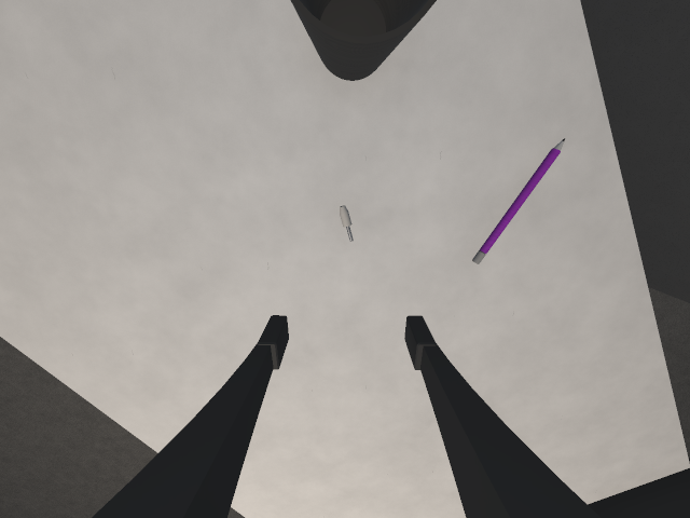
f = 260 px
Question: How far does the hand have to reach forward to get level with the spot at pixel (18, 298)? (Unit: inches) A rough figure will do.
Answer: 7in.

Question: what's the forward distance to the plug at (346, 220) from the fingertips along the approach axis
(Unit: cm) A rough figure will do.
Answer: 17cm in the pointing direction.

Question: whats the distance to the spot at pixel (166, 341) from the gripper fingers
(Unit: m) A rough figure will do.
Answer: 0.32m away.

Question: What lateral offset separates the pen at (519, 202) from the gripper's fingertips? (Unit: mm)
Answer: Around 181mm to the right.

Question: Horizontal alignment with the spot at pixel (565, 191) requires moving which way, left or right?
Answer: Right.

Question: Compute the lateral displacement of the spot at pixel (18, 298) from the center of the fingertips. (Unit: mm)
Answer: That's 384mm to the left.

